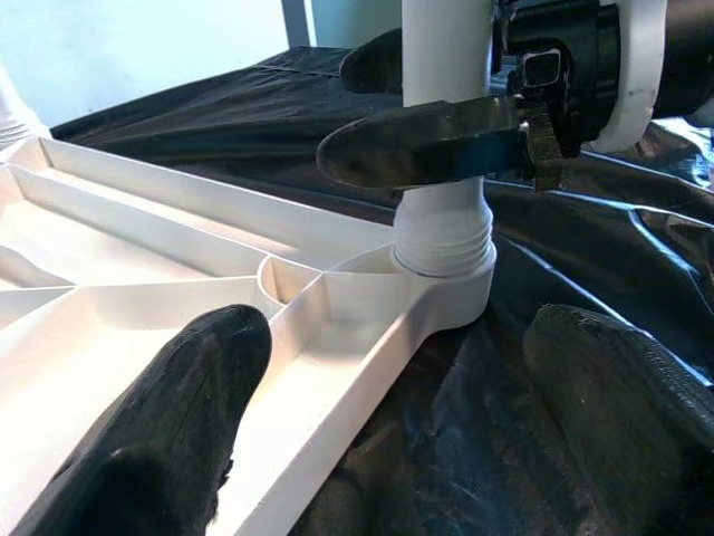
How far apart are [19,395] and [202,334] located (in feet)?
0.631

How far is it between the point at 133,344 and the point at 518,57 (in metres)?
0.218

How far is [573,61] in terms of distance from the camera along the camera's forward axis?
14.0 centimetres

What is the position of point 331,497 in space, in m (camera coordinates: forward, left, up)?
(0.166, 0.009, -0.084)

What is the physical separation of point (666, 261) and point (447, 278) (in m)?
0.135

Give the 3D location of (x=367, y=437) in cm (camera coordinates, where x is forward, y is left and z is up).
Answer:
(18.3, -0.4, -6.8)

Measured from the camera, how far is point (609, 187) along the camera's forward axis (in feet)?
1.032

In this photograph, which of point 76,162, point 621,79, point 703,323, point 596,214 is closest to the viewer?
point 621,79

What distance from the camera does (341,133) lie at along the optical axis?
15.6cm

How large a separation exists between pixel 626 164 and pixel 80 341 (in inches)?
14.85

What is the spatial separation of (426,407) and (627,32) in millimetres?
152

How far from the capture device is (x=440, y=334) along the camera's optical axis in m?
0.224

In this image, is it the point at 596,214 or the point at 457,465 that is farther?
the point at 596,214

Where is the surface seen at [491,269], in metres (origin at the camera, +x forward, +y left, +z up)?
(0.223, -0.067, 0.001)

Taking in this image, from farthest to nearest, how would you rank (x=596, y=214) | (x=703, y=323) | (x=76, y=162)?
(x=76, y=162) > (x=596, y=214) > (x=703, y=323)

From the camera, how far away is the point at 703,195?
0.298m

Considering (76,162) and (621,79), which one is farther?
(76,162)

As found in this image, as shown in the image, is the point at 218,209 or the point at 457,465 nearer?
the point at 457,465

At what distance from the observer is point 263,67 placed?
0.721 metres

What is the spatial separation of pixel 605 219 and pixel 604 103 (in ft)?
0.527

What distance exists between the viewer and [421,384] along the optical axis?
20.2cm

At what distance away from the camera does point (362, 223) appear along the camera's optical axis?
254mm

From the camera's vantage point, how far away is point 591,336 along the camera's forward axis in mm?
78
